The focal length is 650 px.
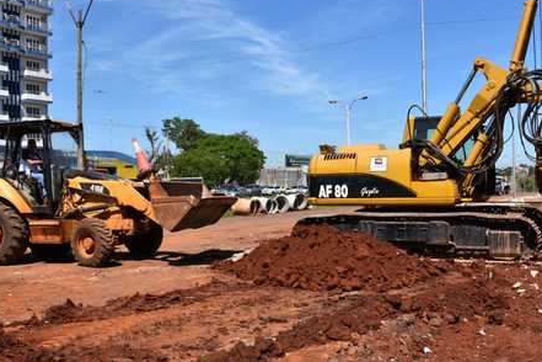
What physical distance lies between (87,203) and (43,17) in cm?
7460

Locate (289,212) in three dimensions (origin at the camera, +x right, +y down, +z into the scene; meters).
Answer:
(0.92, 1.56, 32.20)

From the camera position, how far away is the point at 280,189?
70.7 meters

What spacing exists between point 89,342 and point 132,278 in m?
4.33

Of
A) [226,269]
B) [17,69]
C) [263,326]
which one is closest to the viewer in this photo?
[263,326]

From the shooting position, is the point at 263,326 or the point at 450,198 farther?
the point at 450,198

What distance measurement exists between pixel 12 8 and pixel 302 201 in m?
55.8

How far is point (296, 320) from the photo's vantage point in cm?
717

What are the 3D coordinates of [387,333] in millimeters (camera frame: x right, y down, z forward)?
(1174, 1527, 6481)

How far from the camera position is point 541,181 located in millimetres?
11524

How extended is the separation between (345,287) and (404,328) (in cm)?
245

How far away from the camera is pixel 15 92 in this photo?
75454mm

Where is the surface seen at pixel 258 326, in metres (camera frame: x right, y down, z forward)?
(-0.13, 1.54, 6.83)

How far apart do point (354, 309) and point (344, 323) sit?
689 mm

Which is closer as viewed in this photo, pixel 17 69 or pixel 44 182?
pixel 44 182

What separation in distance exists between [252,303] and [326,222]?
455 centimetres

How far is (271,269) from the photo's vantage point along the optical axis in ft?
33.3

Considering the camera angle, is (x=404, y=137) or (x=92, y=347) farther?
(x=404, y=137)

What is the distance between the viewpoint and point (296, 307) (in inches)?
315

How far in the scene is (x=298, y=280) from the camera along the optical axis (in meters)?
9.54

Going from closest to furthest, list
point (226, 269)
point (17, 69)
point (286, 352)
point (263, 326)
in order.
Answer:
point (286, 352), point (263, 326), point (226, 269), point (17, 69)

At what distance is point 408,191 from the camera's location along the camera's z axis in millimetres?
11815

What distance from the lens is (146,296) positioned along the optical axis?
8.27 metres
